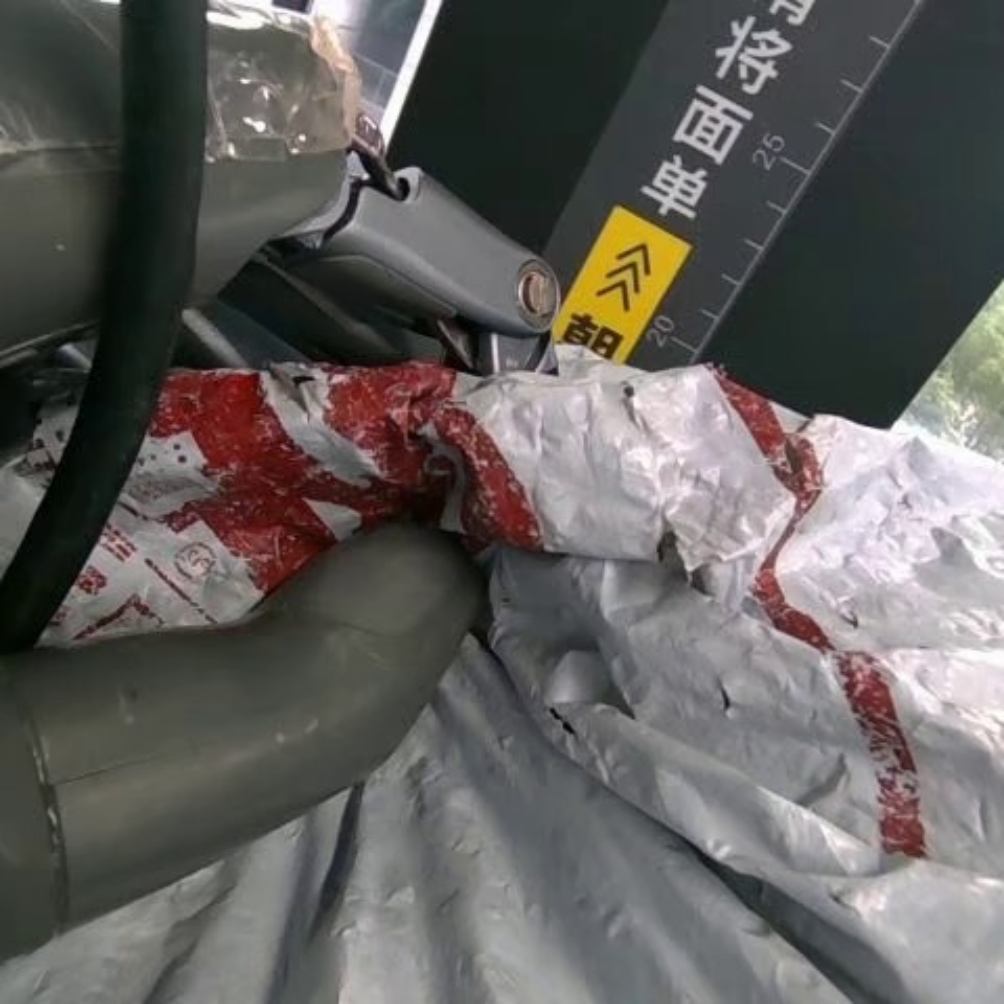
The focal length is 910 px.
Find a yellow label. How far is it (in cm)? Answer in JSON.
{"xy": [636, 256], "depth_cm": 22.3}
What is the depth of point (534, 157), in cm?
22.1
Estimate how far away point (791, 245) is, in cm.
21.2
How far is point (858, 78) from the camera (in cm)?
19.5
